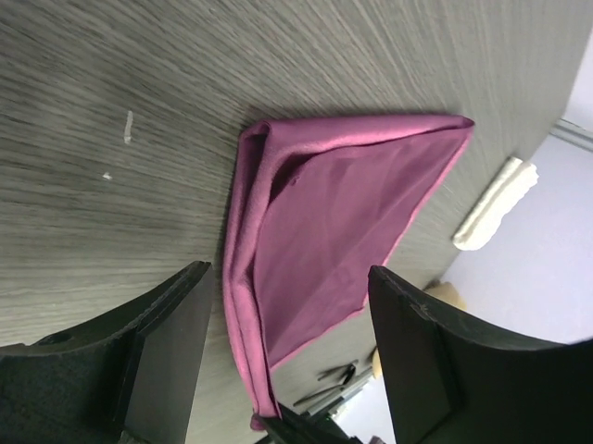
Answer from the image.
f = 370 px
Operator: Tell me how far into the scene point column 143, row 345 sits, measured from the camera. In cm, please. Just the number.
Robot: 8
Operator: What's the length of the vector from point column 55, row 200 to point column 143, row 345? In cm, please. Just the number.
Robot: 6
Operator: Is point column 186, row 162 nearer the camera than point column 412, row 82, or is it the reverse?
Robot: point column 186, row 162
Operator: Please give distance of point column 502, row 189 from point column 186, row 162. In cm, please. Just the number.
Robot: 61
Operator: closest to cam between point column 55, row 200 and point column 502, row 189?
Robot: point column 55, row 200
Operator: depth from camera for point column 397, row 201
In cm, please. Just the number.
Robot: 29
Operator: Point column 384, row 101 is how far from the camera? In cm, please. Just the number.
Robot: 22
